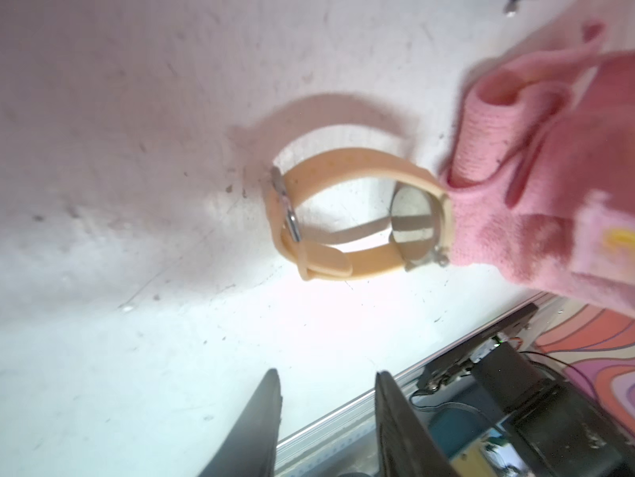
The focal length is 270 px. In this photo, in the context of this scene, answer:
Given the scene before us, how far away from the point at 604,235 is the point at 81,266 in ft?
0.579

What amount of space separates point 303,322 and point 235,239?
0.067 metres

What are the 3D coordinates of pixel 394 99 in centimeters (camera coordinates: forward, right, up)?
(8.8, 2.6, 4.4)

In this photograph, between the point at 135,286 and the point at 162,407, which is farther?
the point at 162,407

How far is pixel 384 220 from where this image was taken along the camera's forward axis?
0.123 meters

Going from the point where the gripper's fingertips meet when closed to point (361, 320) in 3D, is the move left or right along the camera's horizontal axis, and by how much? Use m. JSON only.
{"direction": "right", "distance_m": 0.025}

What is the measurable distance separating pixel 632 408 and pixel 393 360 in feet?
1.890

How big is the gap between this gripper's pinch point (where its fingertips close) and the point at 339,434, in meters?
0.255

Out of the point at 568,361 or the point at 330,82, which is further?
the point at 568,361

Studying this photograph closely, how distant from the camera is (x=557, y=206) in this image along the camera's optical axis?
10.6 centimetres

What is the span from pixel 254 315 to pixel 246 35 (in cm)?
9.8

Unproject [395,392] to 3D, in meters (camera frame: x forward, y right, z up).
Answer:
(0.080, 0.024, -0.043)

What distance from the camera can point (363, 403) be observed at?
0.279 meters

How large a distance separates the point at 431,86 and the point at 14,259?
13.0 centimetres

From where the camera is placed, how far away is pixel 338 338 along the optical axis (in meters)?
0.171

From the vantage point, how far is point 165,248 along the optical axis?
0.278 feet

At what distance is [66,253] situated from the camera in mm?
74

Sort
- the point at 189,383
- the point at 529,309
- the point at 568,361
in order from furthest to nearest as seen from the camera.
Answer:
the point at 568,361, the point at 529,309, the point at 189,383

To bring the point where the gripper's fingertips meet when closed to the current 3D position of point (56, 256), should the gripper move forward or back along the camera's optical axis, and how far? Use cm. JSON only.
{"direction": "back", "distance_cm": 2.3}

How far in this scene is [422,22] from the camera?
3.02 inches

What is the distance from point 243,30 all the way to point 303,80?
0.059ft

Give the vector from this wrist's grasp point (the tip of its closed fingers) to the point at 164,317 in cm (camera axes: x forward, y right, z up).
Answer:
(0.5, -6.0, 2.2)

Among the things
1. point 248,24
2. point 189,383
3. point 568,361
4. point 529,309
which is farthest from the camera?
point 568,361

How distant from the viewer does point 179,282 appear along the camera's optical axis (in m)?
0.095

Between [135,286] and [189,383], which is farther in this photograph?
[189,383]

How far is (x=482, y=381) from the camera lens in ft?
1.063

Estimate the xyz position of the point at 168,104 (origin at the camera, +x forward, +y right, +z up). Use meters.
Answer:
(0.064, -0.035, 0.030)
